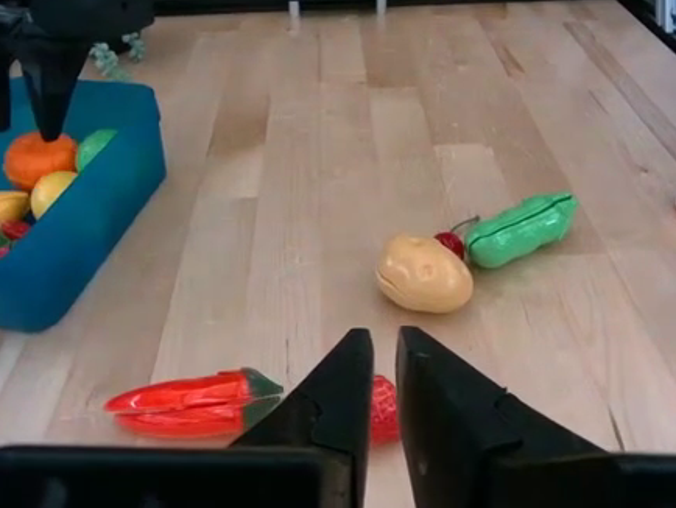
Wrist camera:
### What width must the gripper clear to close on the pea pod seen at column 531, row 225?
2.9 centimeters

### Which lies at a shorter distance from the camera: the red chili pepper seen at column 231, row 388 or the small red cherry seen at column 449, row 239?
The red chili pepper.

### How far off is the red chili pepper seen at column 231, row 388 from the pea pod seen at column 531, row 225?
About 20.3 centimeters, straight-line.

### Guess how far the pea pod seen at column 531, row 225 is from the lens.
Approximately 31.1 centimeters.

